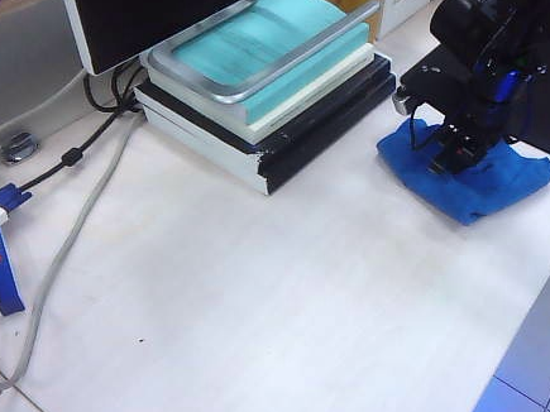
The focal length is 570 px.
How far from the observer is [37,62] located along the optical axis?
2.310 ft

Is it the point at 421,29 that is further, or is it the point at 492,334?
the point at 421,29

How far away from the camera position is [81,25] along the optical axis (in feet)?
1.702

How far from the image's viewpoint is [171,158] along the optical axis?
743mm

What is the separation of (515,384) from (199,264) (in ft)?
3.380

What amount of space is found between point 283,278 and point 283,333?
0.066 m

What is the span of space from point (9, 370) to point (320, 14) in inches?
22.38

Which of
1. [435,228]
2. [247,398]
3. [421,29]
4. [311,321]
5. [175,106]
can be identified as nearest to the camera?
[247,398]

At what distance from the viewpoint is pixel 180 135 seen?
0.752 m

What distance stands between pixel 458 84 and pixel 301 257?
0.866 feet

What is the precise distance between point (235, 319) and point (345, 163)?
0.265 meters

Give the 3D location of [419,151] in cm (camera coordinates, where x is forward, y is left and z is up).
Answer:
(72.4, -18.5, 7.1)

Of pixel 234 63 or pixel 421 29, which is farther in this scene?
pixel 421 29

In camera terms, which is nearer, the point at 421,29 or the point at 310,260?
the point at 310,260

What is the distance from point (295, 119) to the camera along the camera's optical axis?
28.34 inches

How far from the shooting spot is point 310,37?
0.757 m

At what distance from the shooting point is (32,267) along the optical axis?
2.063 feet

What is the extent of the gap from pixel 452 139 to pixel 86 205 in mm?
426

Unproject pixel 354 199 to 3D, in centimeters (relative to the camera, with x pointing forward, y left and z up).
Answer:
(69.7, -9.7, 0.9)

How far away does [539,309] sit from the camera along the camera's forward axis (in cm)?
147.0

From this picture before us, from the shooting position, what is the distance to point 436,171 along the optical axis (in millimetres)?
689

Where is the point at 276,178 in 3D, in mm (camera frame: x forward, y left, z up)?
(695, -2, 33)

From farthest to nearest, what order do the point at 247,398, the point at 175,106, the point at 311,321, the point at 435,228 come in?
the point at 175,106, the point at 435,228, the point at 311,321, the point at 247,398
